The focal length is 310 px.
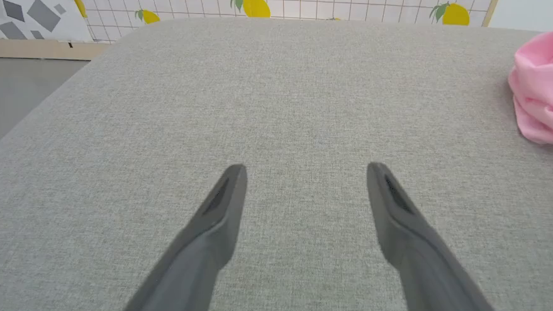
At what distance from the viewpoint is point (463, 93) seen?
0.271 m

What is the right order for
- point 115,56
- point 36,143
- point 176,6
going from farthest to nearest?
point 176,6
point 115,56
point 36,143

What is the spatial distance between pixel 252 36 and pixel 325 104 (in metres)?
0.176

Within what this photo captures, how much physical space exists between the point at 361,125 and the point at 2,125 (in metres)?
1.084

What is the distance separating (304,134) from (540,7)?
1215mm

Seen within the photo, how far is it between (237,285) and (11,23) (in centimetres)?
137.4

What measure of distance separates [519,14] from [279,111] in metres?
1.176

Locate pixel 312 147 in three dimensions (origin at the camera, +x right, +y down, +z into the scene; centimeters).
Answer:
(2.8, -0.7, 23.3)

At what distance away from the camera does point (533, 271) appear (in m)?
0.164

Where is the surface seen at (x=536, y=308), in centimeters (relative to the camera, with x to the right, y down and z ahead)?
(13.9, 8.2, 15.3)

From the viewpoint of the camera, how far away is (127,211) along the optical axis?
20.7 cm

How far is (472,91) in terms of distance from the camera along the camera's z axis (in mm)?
274

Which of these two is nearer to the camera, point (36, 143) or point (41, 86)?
point (36, 143)

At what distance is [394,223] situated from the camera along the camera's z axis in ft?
0.264

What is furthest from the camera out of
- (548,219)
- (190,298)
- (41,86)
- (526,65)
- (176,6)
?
(41,86)

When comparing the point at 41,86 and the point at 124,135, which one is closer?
the point at 124,135

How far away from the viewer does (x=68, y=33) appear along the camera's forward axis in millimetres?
1065

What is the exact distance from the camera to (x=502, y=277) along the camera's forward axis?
0.535 ft

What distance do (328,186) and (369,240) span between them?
0.147ft

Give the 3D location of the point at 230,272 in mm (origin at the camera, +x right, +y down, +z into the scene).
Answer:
(-26, 66, 176)

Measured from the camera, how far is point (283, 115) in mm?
260

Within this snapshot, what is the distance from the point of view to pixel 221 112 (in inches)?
10.63
